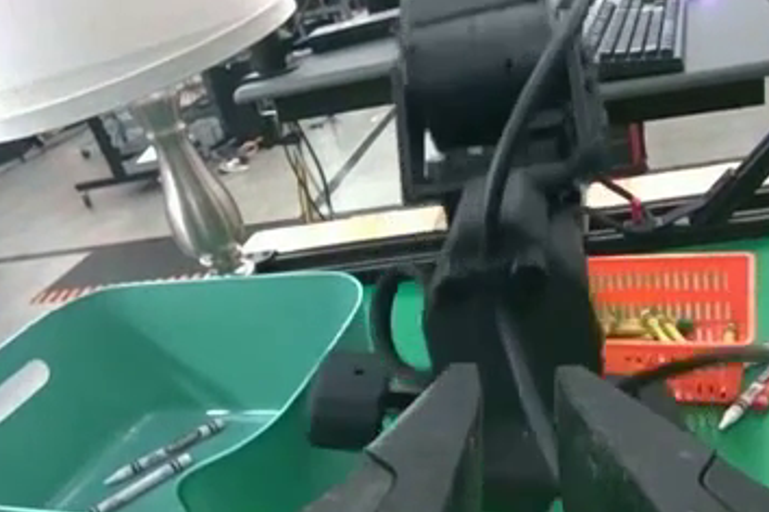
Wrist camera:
What left-right shift would put the TCP in line with the orange basket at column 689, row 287?
6.4 in to the right
Would the hand remain short of the orange basket following a 30 in forward move along its axis? Write 1 for yes and 0 for no.
0
